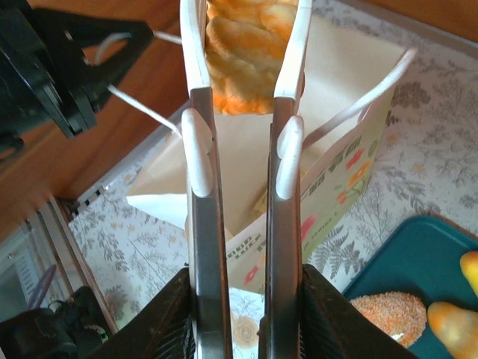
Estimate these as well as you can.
How far in front of the tool tip does the roll located at (x=246, y=67) sit along the gripper's axis, ignoring sideways offset?
(a) 3.9 centimetres (b) 7.6 centimetres
(b)
How much should the hand move in the plane at right angles to the fingers to point right at the roll located at (x=246, y=67)?
(a) 0.1 centimetres to the right, 5.8 centimetres up (b) 0.1 centimetres to the right, 5.8 centimetres down
(a)
